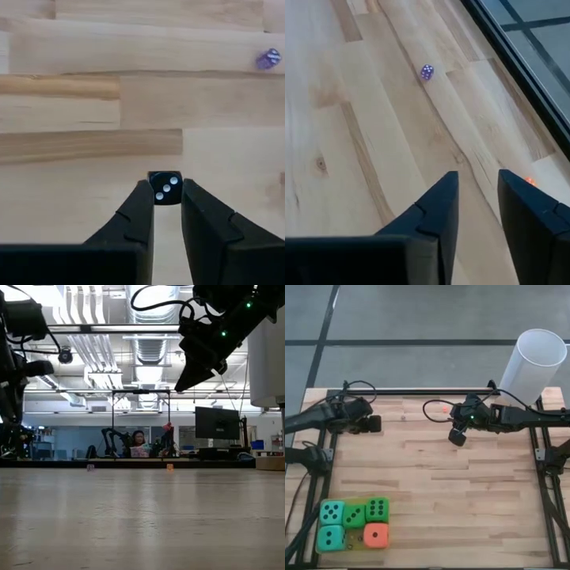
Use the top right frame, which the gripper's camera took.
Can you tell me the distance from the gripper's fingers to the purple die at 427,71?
About 25.8 cm

